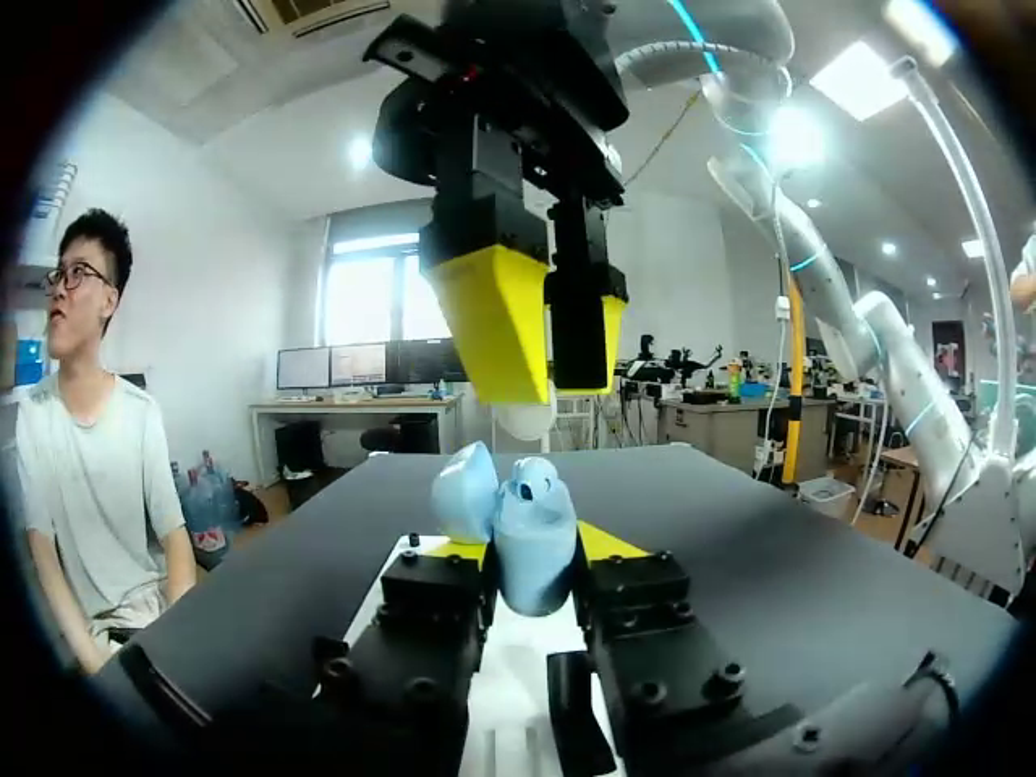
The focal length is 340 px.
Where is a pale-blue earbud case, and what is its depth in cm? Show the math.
Pixel: (531, 507)
Edges: (492, 536), (577, 536)
Size in the image = 577 − 492 = 85 px
True size ≈ 2.4 cm
Distance = focal length × true size ÷ size in the image = 340 × 2.4 ÷ 85 = 9.6 cm
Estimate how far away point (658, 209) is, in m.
2.625
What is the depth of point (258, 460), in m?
2.029
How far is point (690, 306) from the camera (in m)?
2.692
